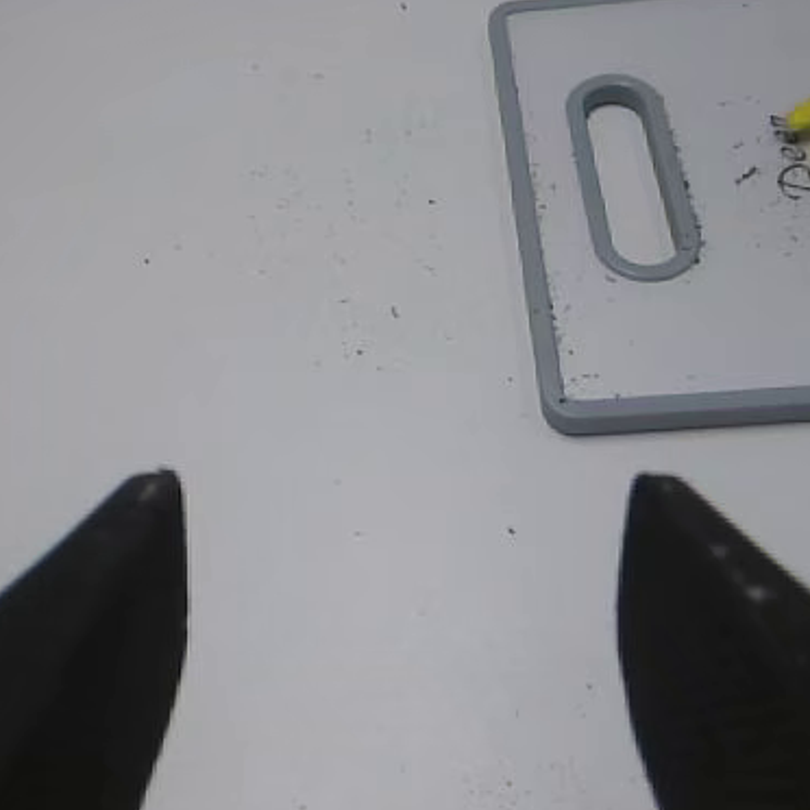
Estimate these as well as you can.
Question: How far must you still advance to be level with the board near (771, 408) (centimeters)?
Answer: Still 22.1 centimeters.

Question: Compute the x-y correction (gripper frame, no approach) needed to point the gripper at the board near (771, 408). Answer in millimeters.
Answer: Move 127 millimeters right and 97 millimeters down.

